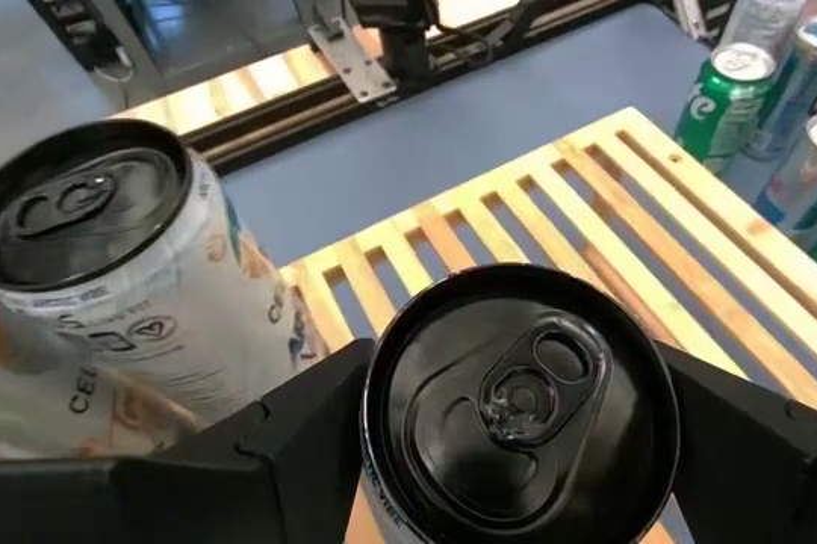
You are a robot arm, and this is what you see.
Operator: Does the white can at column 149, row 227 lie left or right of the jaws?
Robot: left
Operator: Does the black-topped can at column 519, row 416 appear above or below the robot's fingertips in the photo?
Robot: below
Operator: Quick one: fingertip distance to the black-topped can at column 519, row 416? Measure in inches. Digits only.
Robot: 1.0
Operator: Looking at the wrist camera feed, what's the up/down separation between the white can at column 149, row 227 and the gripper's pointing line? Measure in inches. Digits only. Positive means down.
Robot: -1.0
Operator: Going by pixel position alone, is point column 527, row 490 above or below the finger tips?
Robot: below
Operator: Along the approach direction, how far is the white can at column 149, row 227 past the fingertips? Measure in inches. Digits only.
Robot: 1.0
